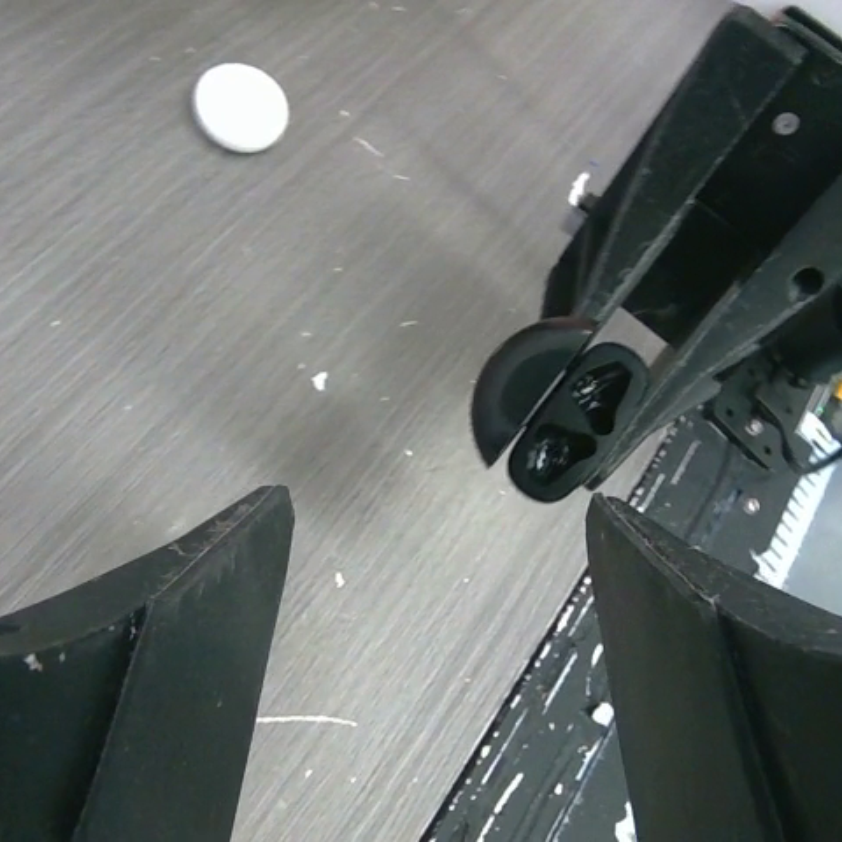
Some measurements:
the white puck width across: 50mm.
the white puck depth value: 373mm.
